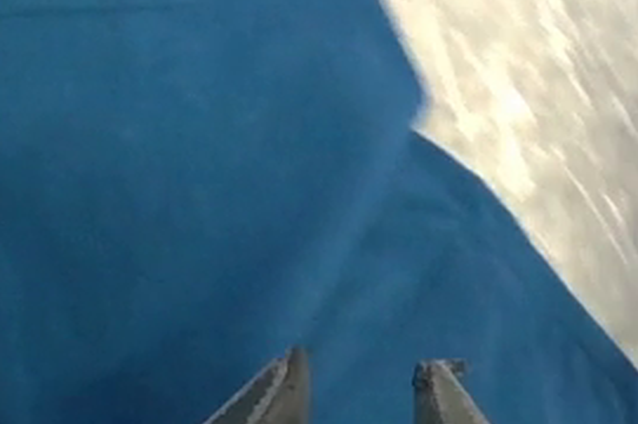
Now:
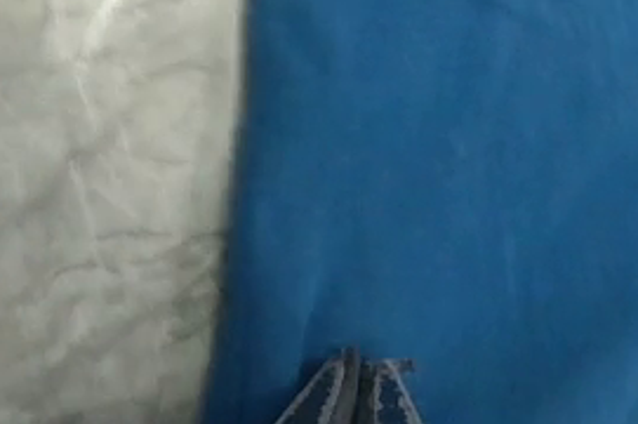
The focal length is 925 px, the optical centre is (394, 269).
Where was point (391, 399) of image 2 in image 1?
on the gripper
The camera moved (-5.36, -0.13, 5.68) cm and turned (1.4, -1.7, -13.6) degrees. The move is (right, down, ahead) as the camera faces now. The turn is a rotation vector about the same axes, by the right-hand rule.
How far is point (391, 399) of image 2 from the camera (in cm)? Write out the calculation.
Match in image 1: it moves with the camera, so can't triangulate
Depth ≈ 12.2 cm
